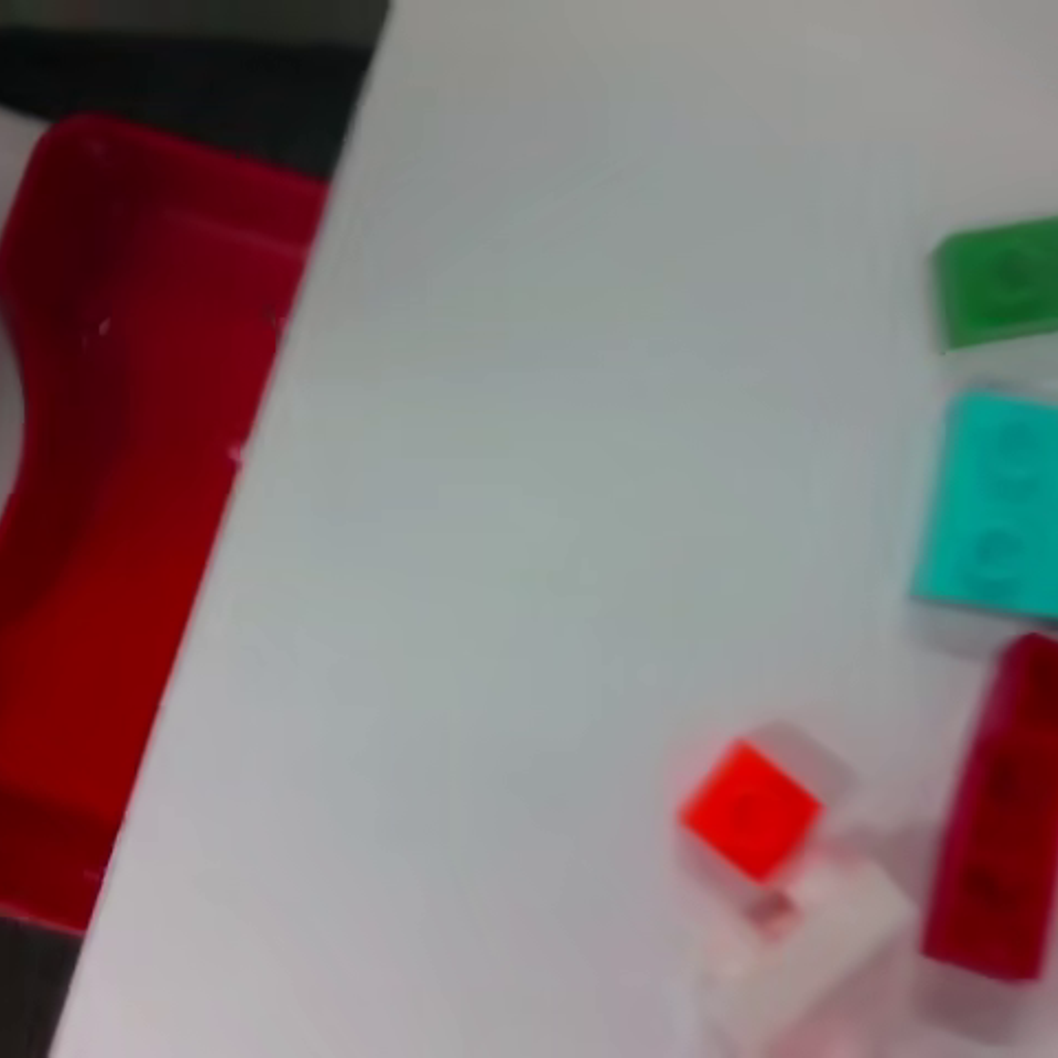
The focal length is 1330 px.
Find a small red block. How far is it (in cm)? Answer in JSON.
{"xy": [750, 814], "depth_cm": 19.5}
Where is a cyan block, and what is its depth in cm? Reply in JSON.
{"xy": [1048, 486], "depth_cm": 19.8}
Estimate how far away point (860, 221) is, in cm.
21.2
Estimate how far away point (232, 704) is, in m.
0.206
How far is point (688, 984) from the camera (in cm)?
20.1
